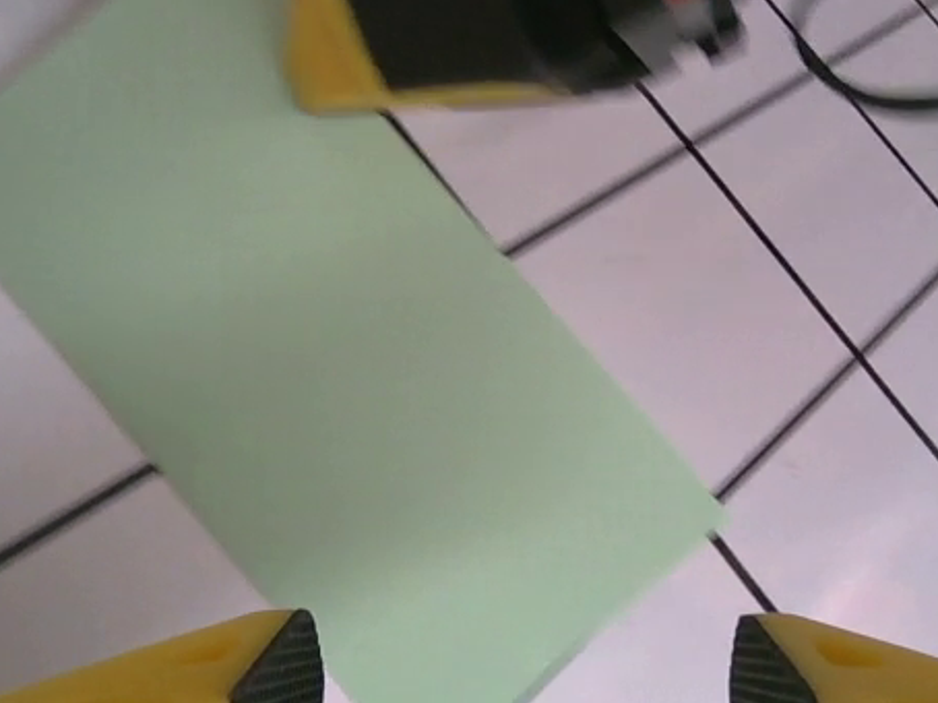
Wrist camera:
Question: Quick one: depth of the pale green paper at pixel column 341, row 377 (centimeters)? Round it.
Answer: Approximately 22 cm.

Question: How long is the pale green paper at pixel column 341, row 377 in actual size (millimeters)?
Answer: Somewhere around 219 mm.

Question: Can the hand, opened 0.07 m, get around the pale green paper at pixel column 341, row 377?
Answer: no

